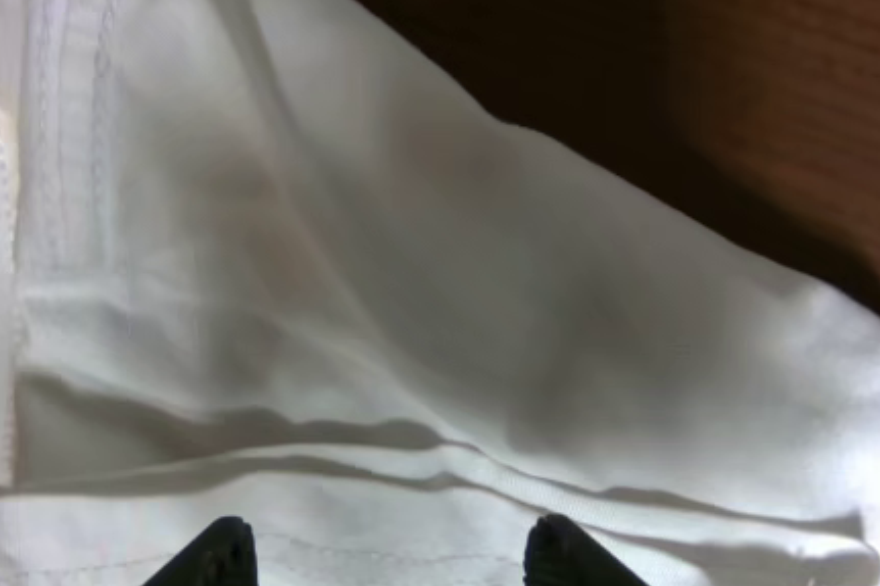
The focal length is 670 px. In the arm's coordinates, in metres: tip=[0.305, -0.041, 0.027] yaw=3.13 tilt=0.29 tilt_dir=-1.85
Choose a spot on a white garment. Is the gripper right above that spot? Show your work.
White garment: at (339, 323)
Where the gripper would land: (374, 457)
Gap right in the picture ≈ -0.006 m
Gap up in the picture ≈ 0.027 m
Picture right, in the arm's axes = (cos(yaw), sin(yaw)) = (cos(3.13), sin(3.13)) = (-1.000, 0.012)
Picture up, in the arm's axes = (-sin(yaw), cos(yaw)) = (-0.012, -1.000)
Move = gap right × picture right + gap up × picture up = -0.006 × (-1.000, 0.012) + 0.027 × (-0.012, -1.000) = (0.006, -0.027) m
New position = tip + move = (0.305, -0.041) + (0.006, -0.027) = (0.311, -0.068) m
Length of the move = √(0.006² + (-0.027)²) = 0.028 m
Lined up (within 0.02 m)? 0.028 ≥ 0.02, so no
